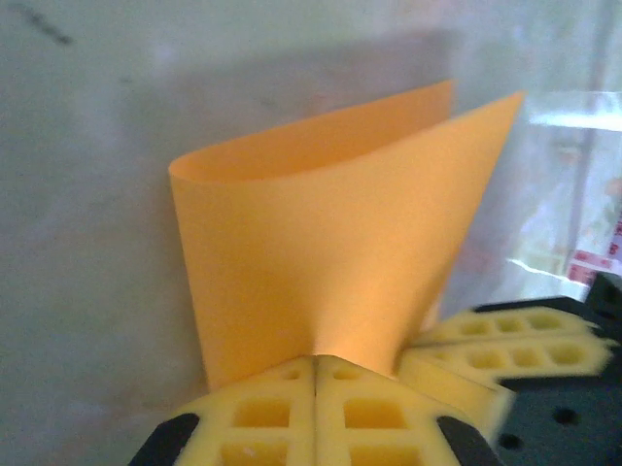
| depth at the surface at 425,321 | 148 mm |
| the surface at 422,108 camera distance | 110 mm |
| straight-line distance the surface at 422,108 to the surface at 425,321 | 81 mm |
| camera depth of the surface at 371,127 | 97 mm |
| excess range of the surface at 497,226 relative to the surface at 295,78 | 104 mm |
